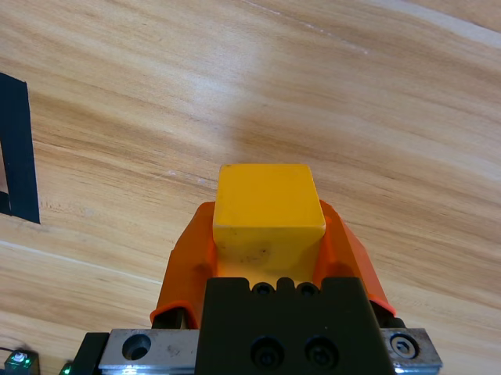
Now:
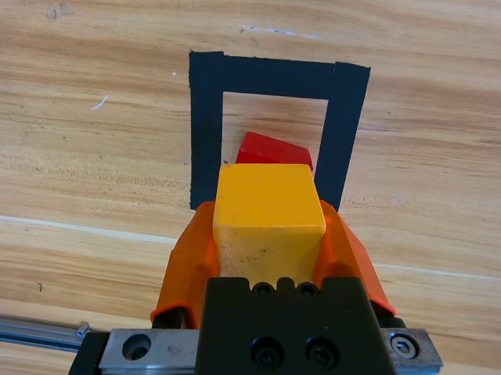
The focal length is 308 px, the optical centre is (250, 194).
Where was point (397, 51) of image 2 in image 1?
[48, 72]
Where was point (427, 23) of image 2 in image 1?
[68, 50]
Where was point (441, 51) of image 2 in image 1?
[89, 81]
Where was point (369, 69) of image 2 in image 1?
[25, 83]
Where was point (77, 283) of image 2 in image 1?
out of view
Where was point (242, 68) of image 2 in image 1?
out of view
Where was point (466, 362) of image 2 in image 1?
hidden
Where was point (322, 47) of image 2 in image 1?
out of view
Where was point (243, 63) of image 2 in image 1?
out of view
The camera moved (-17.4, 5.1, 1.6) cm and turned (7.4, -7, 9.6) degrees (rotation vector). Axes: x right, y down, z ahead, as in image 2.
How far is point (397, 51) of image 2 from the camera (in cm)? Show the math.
In image 1: (48, 72)
Lens distortion: small
Corrected for the turn = (48, 72) rotated by (-7.4, 7, -9.6) degrees = (91, 151)
Parallax in x = 91 − 397 = -306 px
Pixels from centre = 91 − 250 = -159 px
Depth = (focal length × move right − pixels from centre × move ahead) ÷ parallax = (308 × (-17.4) − (-159) × 1.6) ÷ (-306) = (-5359.2 − (-254.4)) ÷ (-306) = -5104.8 ÷ (-306) = 16.7 cm
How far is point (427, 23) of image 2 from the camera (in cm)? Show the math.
In image 1: (68, 50)
Lens distortion: small
Corrected for the turn = (68, 50) rotated by (-7.4, 7, -9.6) degrees = (106, 129)
Parallax in x = 106 − 427 = -321 px
Pixels from centre = 106 − 250 = -144 px
Depth = (focal length × move right − pixels from centre × move ahead) ÷ parallax = (308 × (-17.4) − (-144) × 1.6) ÷ (-321) = (-5359.2 − (-230.4)) ÷ (-321) = -5128.8 ÷ (-321) = 16.0 cm
